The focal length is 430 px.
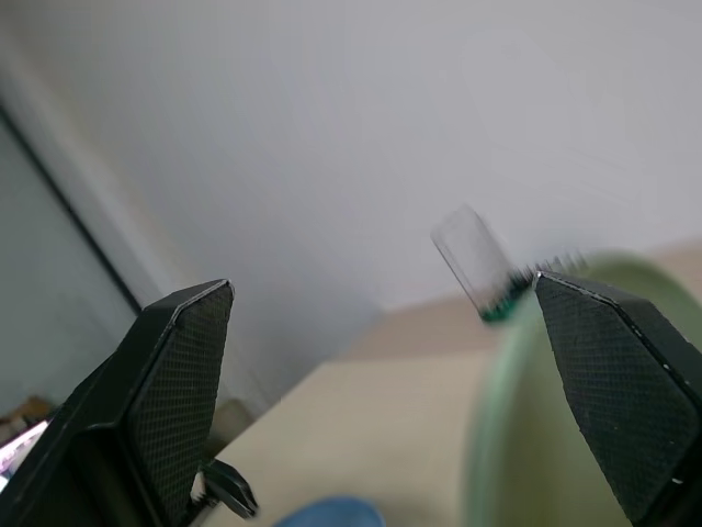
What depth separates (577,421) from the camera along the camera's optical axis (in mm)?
87

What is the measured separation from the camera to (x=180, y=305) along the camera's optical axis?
0.248ft

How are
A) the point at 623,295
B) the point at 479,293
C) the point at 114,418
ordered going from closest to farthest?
the point at 114,418 < the point at 623,295 < the point at 479,293

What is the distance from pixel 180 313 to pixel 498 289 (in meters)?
0.66

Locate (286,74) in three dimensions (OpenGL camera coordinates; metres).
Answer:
(-0.112, 0.355, -0.804)

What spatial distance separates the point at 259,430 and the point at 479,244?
0.51 m

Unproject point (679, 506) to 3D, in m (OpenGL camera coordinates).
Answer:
(0.050, -0.036, -0.064)

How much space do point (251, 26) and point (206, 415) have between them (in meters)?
0.87

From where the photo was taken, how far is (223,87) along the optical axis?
0.91m

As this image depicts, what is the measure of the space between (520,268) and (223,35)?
714 mm

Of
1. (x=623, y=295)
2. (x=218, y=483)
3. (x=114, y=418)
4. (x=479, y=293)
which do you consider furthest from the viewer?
(x=479, y=293)

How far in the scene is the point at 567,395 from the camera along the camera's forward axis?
0.09 metres

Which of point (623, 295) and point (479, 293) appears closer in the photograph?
point (623, 295)

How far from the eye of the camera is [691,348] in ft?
0.21

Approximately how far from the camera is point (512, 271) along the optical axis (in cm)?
70.7

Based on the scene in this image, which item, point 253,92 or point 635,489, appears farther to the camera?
point 253,92

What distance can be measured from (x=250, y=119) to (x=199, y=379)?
909mm

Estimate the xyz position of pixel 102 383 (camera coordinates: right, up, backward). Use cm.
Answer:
(-3.5, -1.7, -6.1)

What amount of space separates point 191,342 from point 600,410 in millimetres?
75

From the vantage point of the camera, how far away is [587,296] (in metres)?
0.08

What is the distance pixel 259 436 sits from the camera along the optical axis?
75.2cm

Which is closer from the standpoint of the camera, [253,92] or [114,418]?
[114,418]

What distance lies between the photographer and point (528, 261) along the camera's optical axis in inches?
27.55
